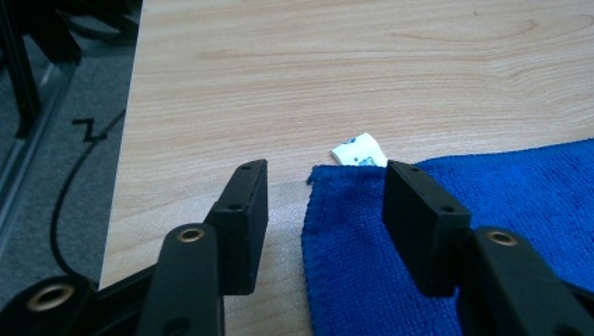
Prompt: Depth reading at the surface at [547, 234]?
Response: around 117 mm

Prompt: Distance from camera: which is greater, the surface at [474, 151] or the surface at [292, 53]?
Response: the surface at [292, 53]

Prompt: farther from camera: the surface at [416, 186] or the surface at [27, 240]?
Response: the surface at [27, 240]

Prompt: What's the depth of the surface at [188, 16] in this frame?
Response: around 198 mm

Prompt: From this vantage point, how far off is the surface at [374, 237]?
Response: around 114 mm

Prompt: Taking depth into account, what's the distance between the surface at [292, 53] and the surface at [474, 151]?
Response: around 111 mm

